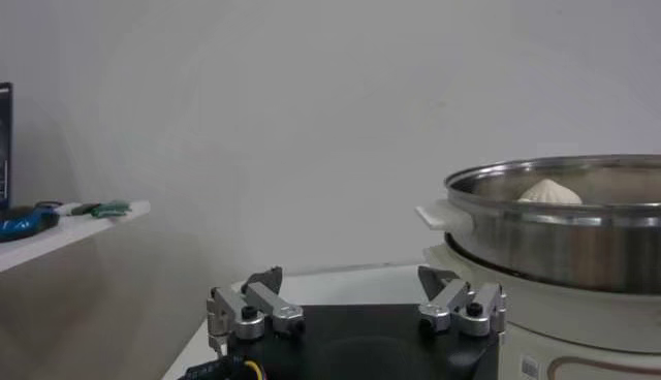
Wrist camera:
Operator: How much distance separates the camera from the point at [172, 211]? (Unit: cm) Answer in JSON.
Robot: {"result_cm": 73.2}
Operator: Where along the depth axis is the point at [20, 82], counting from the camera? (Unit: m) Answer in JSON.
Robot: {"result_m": 0.699}
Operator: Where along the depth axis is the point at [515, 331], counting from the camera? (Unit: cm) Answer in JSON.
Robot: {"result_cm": 32.9}
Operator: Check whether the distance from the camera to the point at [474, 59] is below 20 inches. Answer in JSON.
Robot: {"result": false}
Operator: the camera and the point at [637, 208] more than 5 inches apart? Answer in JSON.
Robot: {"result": true}
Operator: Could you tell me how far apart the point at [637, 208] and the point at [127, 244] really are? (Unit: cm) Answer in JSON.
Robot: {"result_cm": 85.7}
